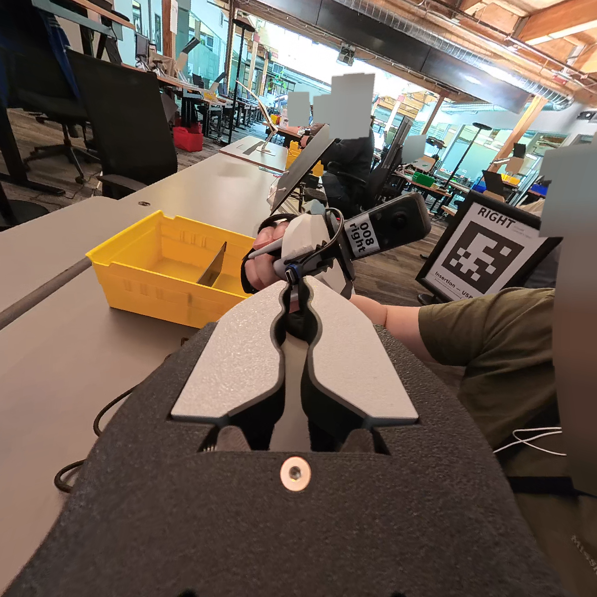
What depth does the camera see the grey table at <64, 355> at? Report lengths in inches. 13.1 in
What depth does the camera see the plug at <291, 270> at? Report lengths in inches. 5.6 in
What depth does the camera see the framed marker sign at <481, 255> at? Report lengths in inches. 27.6 in
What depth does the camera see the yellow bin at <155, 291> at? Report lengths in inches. 15.1 in
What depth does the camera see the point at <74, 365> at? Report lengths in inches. 12.9 in
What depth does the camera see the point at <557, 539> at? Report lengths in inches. 9.9 in
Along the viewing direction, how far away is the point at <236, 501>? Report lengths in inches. 1.8 in
